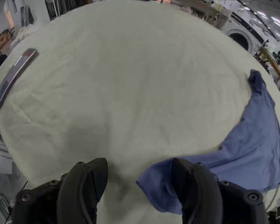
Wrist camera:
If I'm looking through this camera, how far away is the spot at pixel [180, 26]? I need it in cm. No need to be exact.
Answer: 28 centimetres.
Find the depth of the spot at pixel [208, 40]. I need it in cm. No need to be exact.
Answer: 28 centimetres.
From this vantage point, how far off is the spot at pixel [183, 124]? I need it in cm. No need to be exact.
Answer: 14 centimetres.
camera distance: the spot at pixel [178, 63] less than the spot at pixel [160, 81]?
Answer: No.
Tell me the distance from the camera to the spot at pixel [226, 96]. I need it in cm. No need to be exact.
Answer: 17 centimetres.
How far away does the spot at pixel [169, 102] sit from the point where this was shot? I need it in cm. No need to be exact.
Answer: 15 centimetres.
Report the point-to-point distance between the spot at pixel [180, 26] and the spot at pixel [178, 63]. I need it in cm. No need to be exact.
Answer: 25 centimetres.
